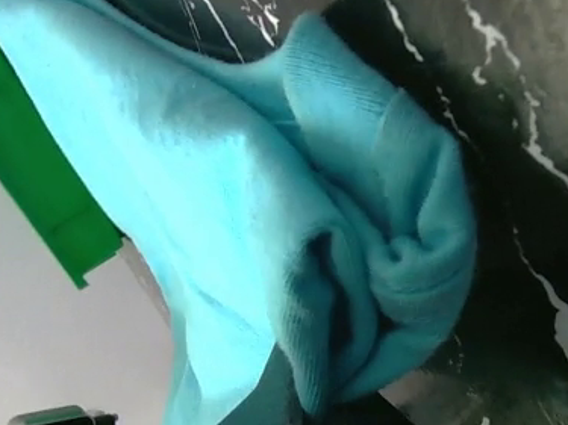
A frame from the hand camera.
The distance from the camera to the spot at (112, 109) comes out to 15 centimeters.
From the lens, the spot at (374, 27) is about 8 centimeters away.
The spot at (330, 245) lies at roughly 9 centimeters from the camera.
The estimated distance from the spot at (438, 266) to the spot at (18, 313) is 79 centimeters.
